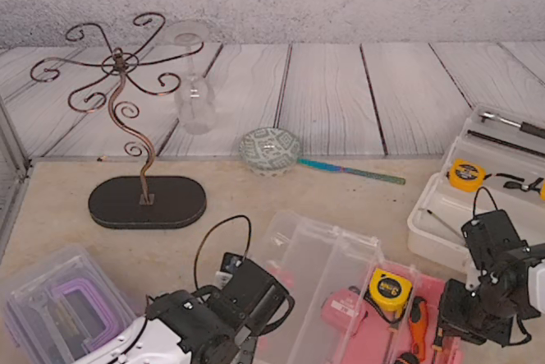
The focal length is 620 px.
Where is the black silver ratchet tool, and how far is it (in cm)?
(484, 115), 113.8 cm
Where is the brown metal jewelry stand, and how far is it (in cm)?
(147, 201), 114.4 cm
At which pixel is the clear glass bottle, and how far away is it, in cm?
(196, 103), 107.0 cm
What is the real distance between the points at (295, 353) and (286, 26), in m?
0.560
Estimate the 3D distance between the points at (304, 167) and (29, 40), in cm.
54.1
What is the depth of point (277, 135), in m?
1.223
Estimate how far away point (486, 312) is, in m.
0.798
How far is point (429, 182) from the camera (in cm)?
109.8
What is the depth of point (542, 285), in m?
0.663
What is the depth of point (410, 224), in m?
1.044
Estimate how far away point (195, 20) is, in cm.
104.4
